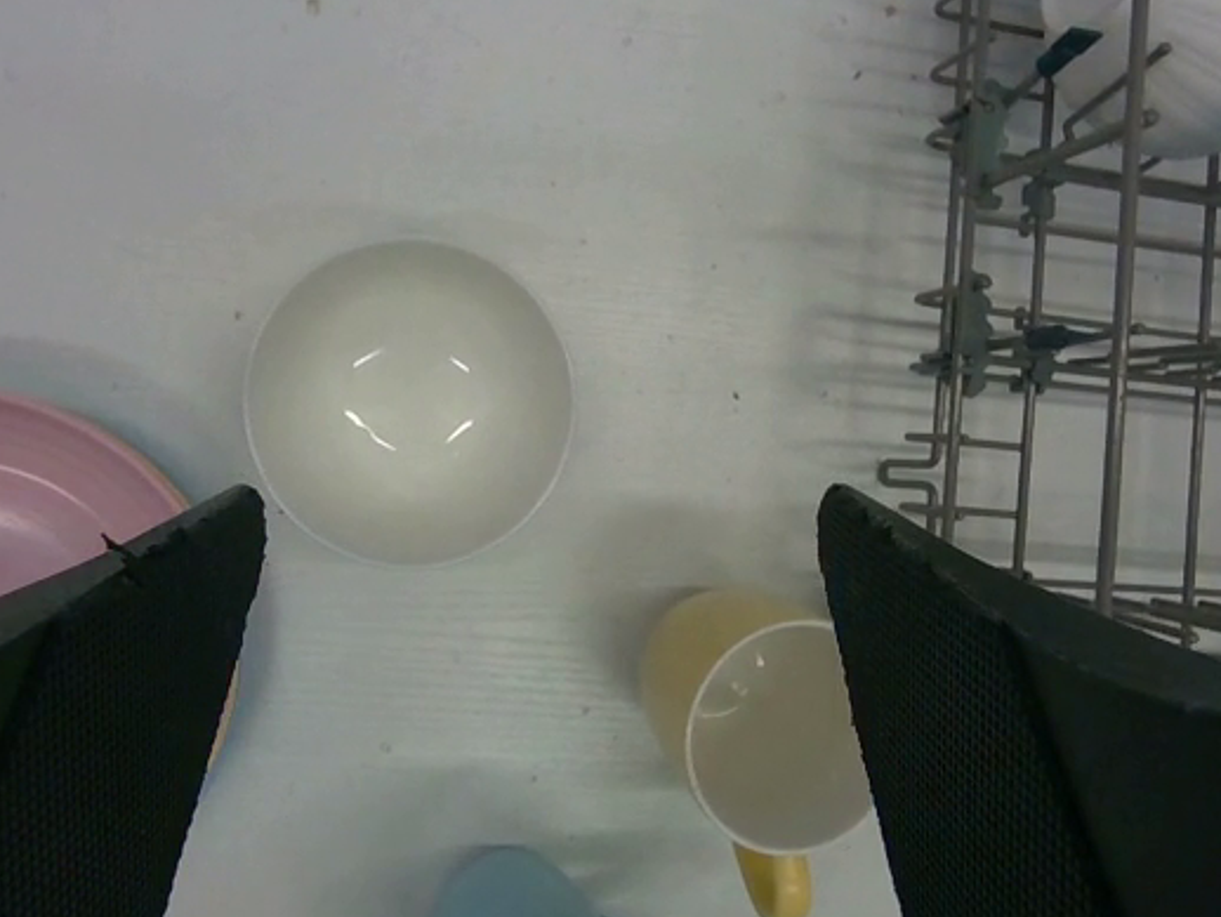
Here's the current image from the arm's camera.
width of the white bowl at pixel (411,371): 11.9 cm
further back: the light blue mug at pixel (510,908) or the white bowl at pixel (411,371): the white bowl
the yellow mug at pixel (793,797) camera depth: 34.1 cm
